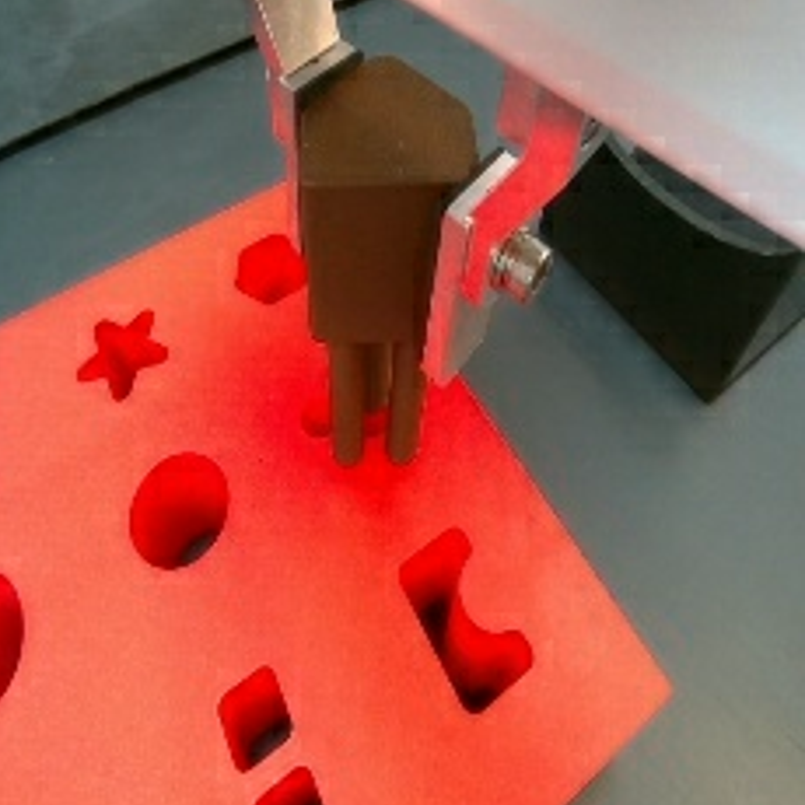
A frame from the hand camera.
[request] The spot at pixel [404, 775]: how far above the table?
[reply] 1.9 inches.
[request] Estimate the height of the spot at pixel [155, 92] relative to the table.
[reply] 0.0 inches.
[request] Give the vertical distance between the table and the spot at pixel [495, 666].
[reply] 1.1 inches.
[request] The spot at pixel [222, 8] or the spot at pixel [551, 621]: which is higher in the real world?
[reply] The spot at pixel [551, 621].
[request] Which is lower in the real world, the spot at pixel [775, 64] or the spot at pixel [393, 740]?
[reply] The spot at pixel [393, 740].
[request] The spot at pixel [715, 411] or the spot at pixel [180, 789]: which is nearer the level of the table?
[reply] The spot at pixel [715, 411].
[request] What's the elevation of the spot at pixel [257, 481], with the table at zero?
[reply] 1.9 inches.
